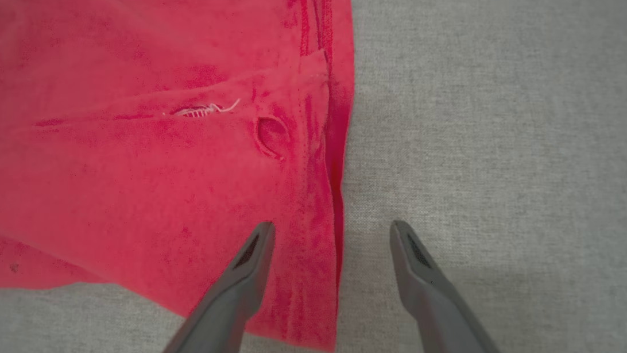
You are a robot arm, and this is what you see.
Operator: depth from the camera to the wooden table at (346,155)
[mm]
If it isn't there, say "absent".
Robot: absent
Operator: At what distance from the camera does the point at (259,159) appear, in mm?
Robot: 132
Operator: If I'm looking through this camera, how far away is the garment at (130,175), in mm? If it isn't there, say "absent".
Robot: 140
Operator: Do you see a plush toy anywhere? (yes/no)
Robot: no
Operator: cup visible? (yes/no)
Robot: no
